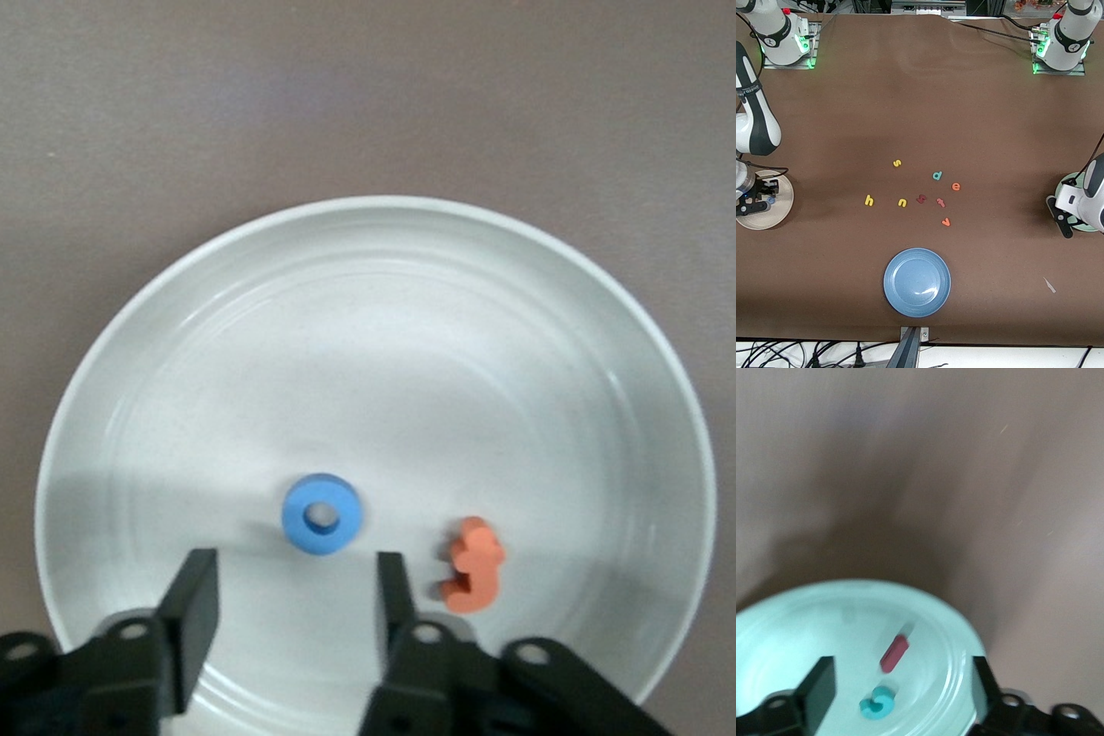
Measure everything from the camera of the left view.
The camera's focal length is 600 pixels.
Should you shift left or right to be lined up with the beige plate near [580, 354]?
right
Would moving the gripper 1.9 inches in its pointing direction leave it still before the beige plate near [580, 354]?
no
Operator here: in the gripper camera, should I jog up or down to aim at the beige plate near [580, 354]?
up
